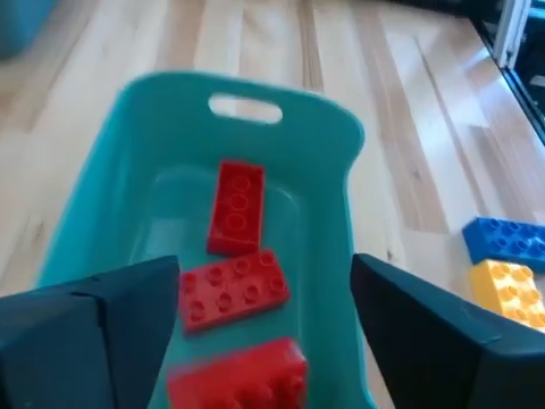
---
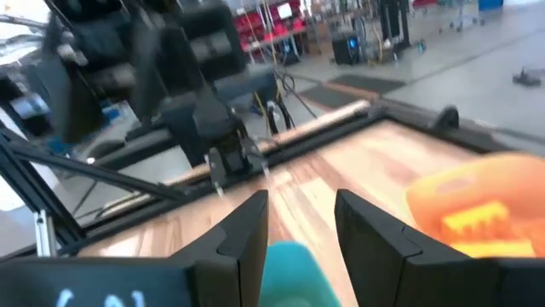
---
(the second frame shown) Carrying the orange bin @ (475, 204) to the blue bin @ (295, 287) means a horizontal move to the left in the frame.
